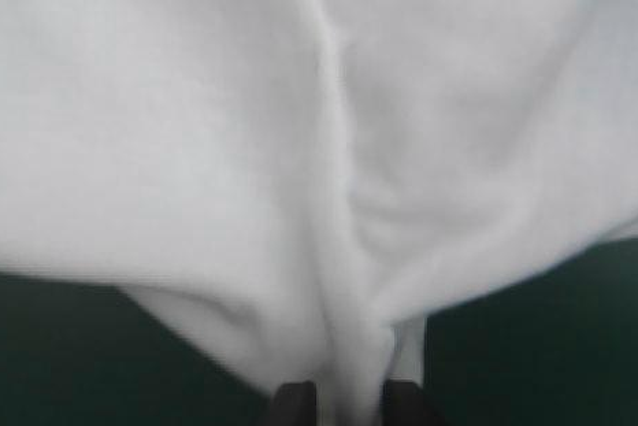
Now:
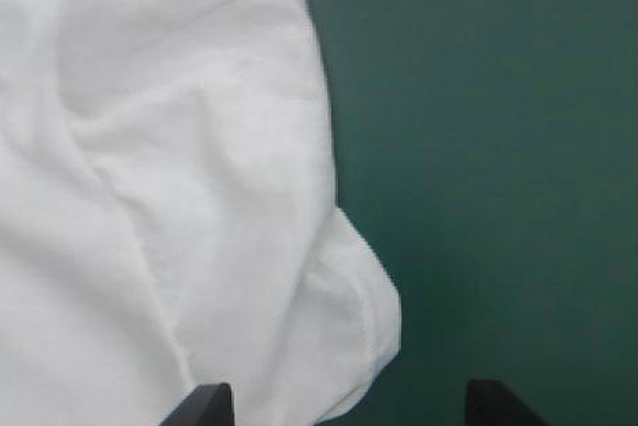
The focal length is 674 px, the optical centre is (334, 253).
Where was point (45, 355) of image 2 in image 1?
[85, 29]
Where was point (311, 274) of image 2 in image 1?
out of view
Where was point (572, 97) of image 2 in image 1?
out of view
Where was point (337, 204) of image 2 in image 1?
out of view
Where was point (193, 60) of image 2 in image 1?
out of view
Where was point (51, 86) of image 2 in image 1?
out of view
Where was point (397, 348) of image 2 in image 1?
out of view
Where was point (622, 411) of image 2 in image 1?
out of view
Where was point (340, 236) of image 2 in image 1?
out of view
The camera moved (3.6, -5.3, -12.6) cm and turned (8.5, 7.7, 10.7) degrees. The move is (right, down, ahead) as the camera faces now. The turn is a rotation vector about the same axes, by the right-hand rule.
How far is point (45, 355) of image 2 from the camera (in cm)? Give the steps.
In image 1: (85, 29)
Lens distortion: small
Corrected for the turn = (85, 29) rotated by (-8.5, -7.7, -10.7) degrees = (-43, 184)
Shift in y = 184 - 355 = -171 px
Pixels from centre = 184 - 253 = -69 px
Depth = (focal length · move down - pixels from centre · move ahead) / shift = (674 · (-5.3) - (-69) · (-12.6)) / (-171) = (-3572.2 - 869.4) / (-171) = -4441.6 / (-171) = 26.0 cm
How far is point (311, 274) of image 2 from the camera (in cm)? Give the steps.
In image 1: out of view, so can't triangulate
Depth ≈ 25.3 cm
